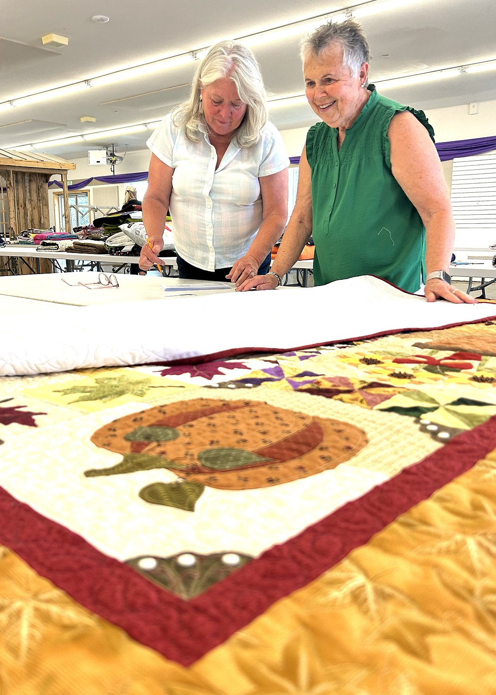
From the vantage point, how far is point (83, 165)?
16.0 m

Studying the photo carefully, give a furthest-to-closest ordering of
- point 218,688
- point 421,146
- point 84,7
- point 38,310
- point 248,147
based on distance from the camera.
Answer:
point 84,7
point 248,147
point 421,146
point 38,310
point 218,688

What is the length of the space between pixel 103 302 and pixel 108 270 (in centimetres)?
466

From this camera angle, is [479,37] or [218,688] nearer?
[218,688]

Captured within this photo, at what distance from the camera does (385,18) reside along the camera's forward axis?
5677 mm

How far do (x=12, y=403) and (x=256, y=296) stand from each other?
64 centimetres

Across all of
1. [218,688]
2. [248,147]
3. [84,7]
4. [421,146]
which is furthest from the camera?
[84,7]

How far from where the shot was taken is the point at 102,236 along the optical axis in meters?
4.24

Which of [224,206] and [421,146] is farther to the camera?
[224,206]

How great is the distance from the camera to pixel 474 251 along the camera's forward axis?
22.7 feet

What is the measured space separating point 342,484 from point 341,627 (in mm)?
157

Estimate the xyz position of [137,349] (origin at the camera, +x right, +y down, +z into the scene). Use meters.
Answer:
(-0.15, 0.00, 0.84)

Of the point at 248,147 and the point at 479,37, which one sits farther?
the point at 479,37

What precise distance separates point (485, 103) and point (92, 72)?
18.9 ft

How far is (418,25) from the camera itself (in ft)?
19.4

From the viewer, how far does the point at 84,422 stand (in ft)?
1.90

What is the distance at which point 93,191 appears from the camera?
16.1m

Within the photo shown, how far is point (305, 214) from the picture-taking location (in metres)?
1.84

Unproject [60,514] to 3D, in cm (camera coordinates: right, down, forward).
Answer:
(-12, 11, 39)

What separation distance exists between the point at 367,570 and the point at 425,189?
1.27 meters

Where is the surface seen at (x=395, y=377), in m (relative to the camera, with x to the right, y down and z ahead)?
(0.19, 0.04, 0.78)

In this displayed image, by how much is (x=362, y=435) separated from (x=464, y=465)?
0.10m

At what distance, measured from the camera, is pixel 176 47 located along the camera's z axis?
22.1 feet
